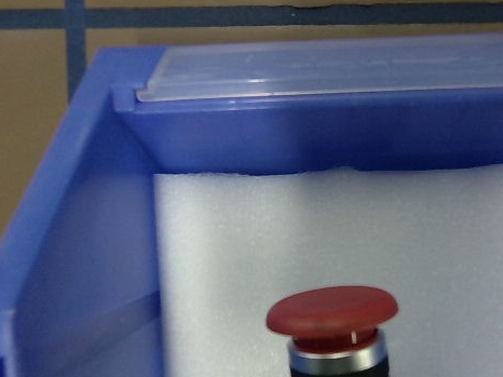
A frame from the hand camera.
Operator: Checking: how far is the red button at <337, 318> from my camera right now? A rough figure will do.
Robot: roughly 14 centimeters
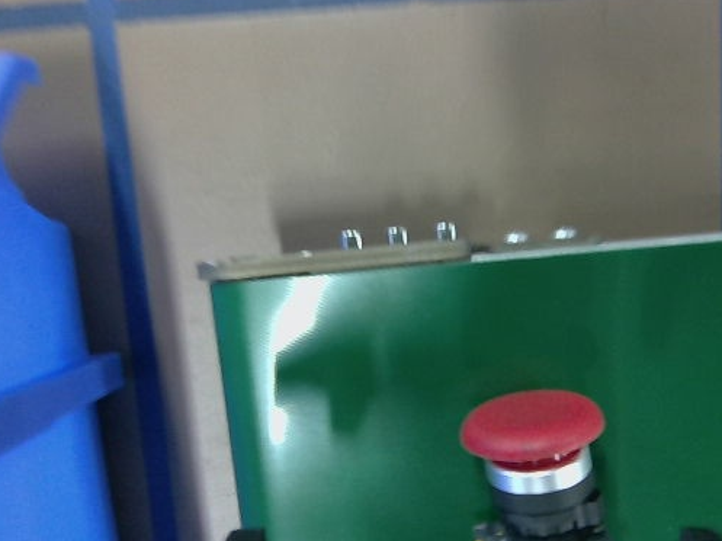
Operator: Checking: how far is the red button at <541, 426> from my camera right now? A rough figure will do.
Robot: roughly 20 centimeters
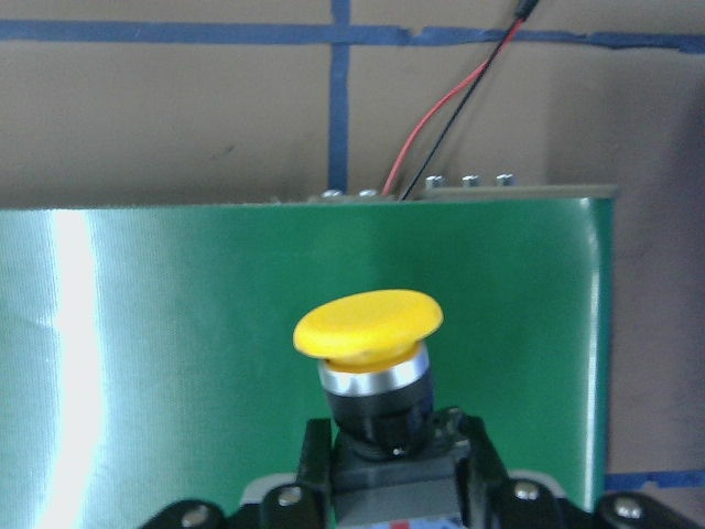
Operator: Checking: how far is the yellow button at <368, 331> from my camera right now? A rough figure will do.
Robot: roughly 14 centimeters
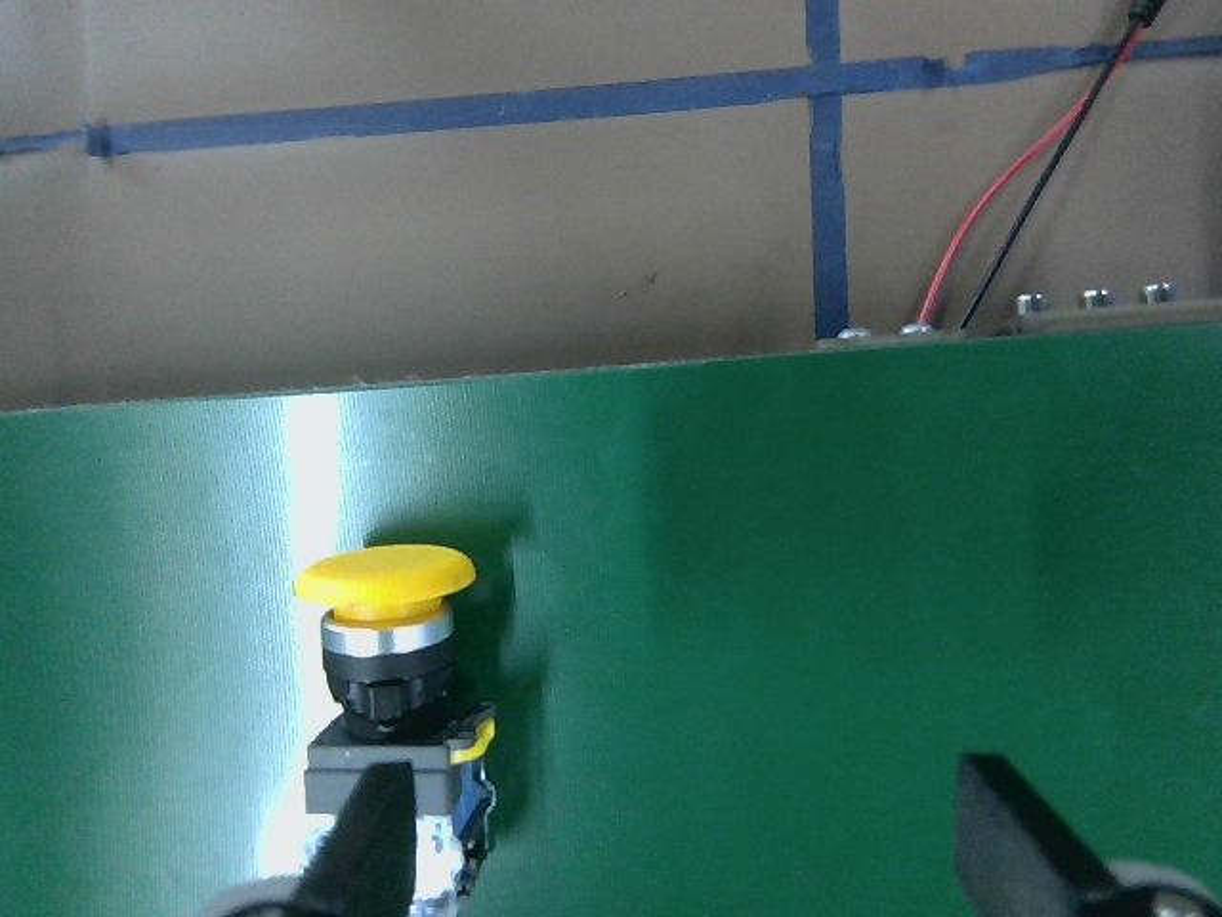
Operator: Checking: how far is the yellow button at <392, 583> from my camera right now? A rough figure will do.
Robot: roughly 20 centimeters
